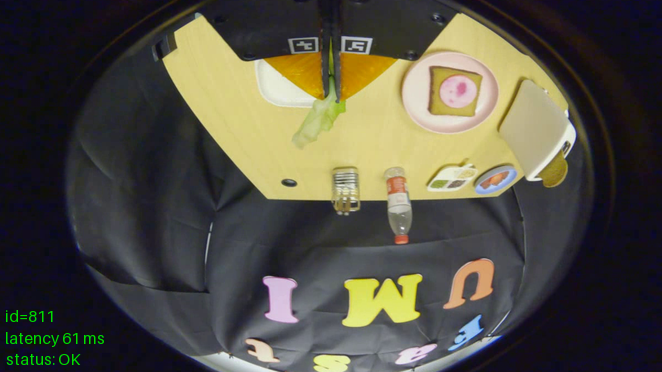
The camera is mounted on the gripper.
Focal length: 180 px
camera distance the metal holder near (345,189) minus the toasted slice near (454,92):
29 centimetres
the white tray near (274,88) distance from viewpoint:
24 centimetres
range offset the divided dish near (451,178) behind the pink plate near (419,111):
23 centimetres
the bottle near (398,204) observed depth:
44 centimetres
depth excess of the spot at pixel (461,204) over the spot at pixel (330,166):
22 centimetres
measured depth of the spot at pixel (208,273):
63 centimetres
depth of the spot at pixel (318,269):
71 centimetres
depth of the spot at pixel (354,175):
50 centimetres
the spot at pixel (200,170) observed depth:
69 centimetres
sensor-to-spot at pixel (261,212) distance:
86 centimetres
